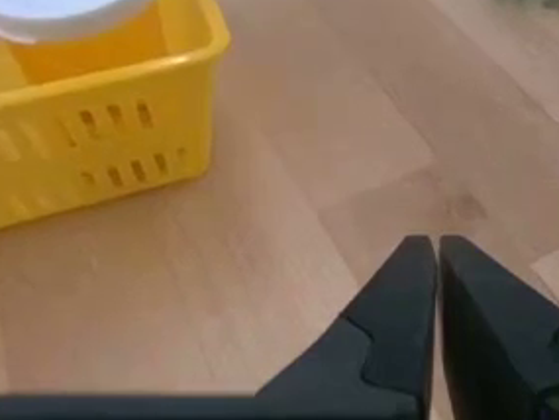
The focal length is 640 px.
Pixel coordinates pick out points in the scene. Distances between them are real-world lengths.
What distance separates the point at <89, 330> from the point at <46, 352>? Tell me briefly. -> 12 millimeters or so.
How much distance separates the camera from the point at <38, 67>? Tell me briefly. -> 179 millimeters, roughly.
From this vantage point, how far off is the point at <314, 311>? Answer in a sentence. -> Its depth is about 185 millimeters.
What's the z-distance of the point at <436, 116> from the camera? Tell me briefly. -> Looks like 229 millimeters.
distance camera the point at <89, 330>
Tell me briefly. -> 189 millimeters, roughly.
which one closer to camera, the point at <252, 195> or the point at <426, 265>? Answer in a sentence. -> The nearer one is the point at <426, 265>.
